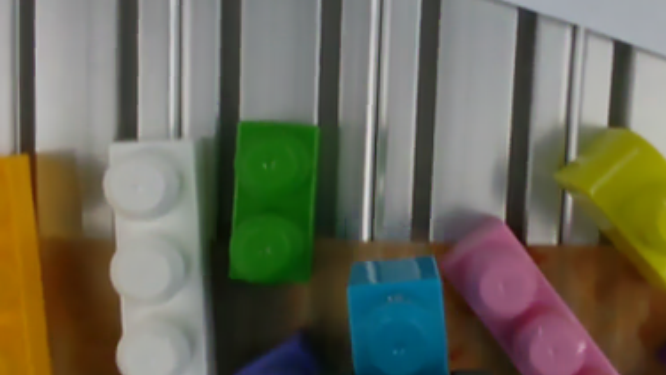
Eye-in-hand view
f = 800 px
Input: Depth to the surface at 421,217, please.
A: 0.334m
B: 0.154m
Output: A
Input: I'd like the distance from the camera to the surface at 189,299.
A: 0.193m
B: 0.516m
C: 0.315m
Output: C
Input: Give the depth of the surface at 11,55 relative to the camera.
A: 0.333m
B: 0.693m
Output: A
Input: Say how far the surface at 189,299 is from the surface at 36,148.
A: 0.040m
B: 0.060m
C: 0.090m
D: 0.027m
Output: C
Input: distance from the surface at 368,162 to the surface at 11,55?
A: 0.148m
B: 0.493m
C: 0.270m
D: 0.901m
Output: A
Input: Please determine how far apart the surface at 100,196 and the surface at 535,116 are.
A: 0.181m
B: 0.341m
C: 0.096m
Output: A
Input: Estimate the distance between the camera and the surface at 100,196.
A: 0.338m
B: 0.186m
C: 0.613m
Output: A
